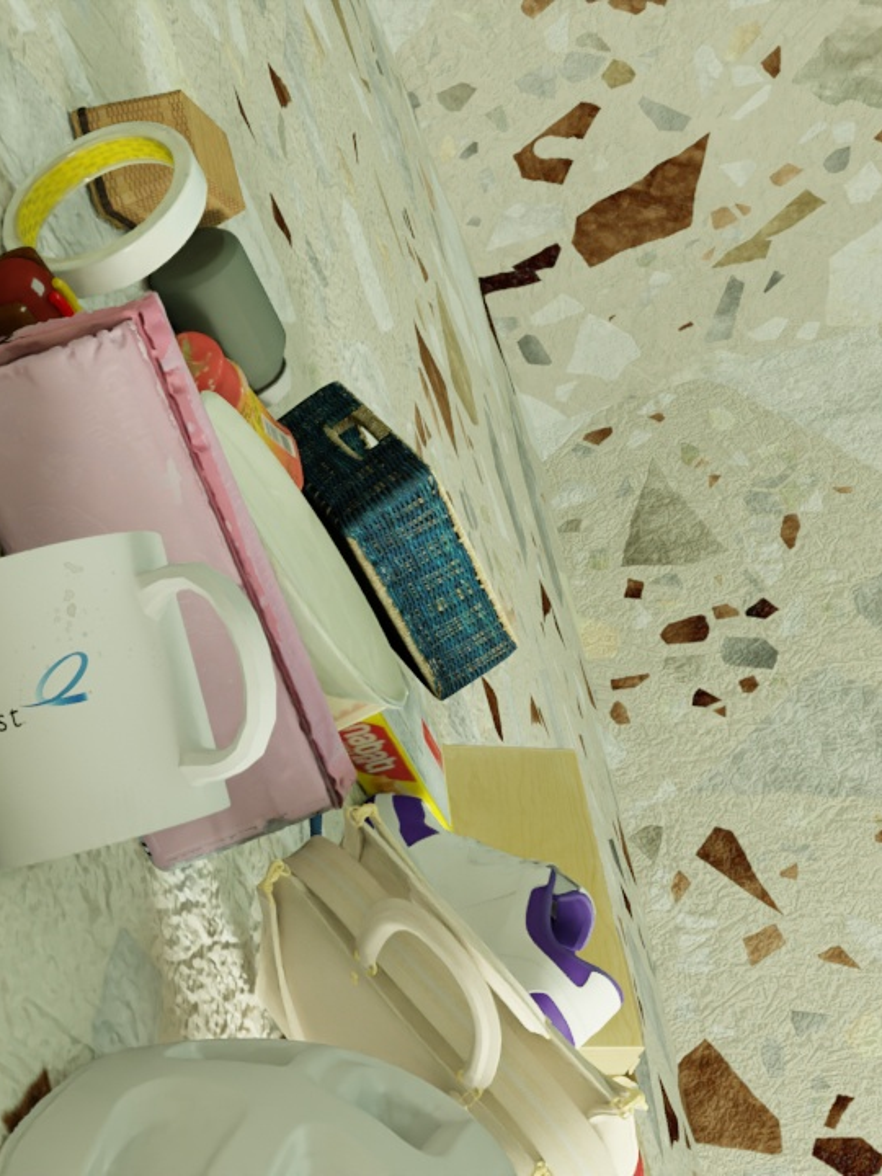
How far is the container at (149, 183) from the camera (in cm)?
85.9
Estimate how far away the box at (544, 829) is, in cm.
112.0
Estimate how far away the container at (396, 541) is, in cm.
102.4
